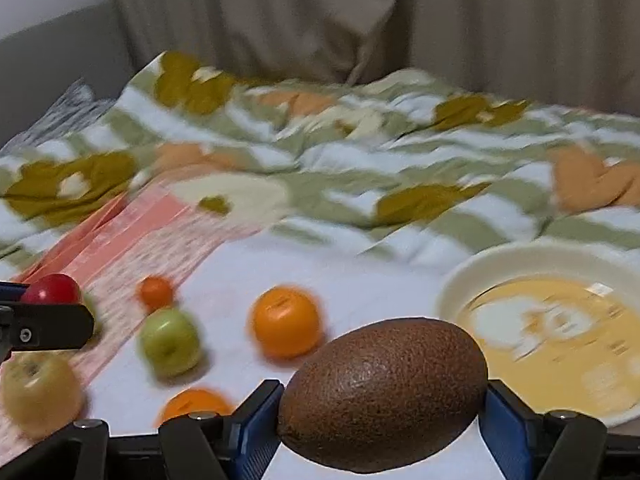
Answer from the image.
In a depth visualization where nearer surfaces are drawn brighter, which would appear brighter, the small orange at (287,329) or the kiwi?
The kiwi.
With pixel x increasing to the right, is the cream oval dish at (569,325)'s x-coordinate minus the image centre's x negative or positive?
Positive.
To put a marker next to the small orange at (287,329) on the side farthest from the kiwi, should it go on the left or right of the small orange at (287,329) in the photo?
Left.
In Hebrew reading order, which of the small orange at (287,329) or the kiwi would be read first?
The kiwi.
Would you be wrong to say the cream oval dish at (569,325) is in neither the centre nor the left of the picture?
No.
